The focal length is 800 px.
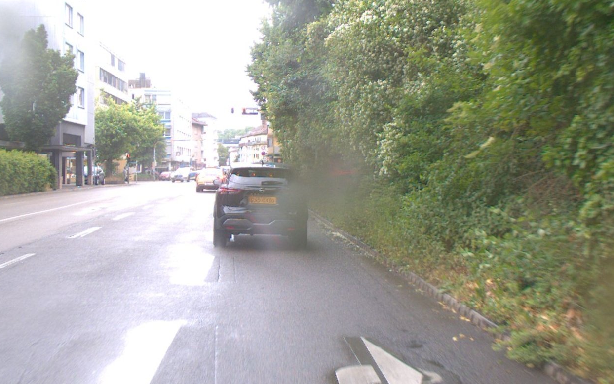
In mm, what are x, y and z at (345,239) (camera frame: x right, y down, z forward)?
(858, 999, 17764)

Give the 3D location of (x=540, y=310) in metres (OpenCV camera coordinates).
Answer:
(2.10, 1.01, 7.27)

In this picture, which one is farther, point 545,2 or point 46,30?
point 46,30

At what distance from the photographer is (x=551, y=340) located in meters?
6.36

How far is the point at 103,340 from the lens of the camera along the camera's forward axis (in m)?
7.05

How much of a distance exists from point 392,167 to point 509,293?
6.28 m

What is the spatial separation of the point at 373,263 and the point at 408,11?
5.11 metres

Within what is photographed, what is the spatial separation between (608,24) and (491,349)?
282cm

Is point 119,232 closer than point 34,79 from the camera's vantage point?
Yes

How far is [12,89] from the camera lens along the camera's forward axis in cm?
4998

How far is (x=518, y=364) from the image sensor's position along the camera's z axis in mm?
6458

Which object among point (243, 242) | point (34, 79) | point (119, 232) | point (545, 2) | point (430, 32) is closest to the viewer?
point (545, 2)

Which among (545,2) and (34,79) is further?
(34,79)

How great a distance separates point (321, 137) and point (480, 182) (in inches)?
540

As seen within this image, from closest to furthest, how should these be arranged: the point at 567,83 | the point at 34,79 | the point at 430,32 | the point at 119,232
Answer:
the point at 567,83 < the point at 430,32 < the point at 119,232 < the point at 34,79

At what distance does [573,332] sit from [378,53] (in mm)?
12381

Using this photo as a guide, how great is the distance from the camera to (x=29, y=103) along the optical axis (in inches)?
1979

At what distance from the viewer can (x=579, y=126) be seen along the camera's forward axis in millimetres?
6744

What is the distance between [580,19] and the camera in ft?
19.5

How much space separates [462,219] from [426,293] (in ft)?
4.03

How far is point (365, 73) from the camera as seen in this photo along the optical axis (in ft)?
51.7

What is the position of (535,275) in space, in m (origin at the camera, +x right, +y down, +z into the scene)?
(2.18, 0.76, 7.69)

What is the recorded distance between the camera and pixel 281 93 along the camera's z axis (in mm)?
30574
